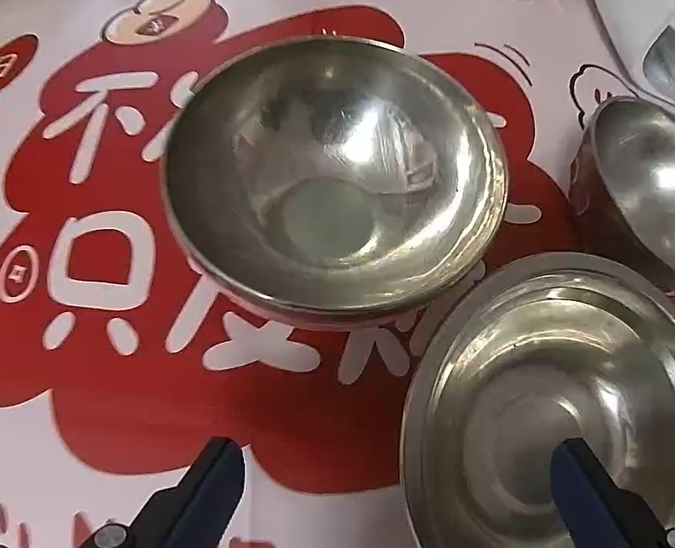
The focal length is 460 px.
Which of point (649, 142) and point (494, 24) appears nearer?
point (649, 142)

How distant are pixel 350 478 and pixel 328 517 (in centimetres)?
1.9

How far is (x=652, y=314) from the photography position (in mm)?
159

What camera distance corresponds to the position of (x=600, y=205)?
17.8 cm

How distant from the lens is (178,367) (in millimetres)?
183

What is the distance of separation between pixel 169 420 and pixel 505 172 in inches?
6.35

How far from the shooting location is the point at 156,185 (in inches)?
8.48

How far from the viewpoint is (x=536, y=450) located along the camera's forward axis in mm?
180

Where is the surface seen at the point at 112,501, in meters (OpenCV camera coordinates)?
(-0.097, 0.091, 0.159)

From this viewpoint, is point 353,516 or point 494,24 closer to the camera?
point 353,516

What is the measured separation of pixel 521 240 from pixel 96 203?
21.7cm

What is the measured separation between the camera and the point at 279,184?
179mm

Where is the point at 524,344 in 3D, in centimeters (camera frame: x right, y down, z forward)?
(7.6, 2.8, 17.5)

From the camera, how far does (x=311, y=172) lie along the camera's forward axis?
18.2 cm

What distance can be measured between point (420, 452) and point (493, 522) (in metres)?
0.072

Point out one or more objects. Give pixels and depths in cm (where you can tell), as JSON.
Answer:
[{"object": "large bowl", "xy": [334, 182], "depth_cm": 18.3}, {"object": "small bowl", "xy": [664, 197], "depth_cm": 20.2}, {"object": "shallow wide bowl", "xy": [558, 436]}]

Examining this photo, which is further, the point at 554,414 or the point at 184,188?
the point at 554,414

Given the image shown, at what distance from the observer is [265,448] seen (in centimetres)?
17.4
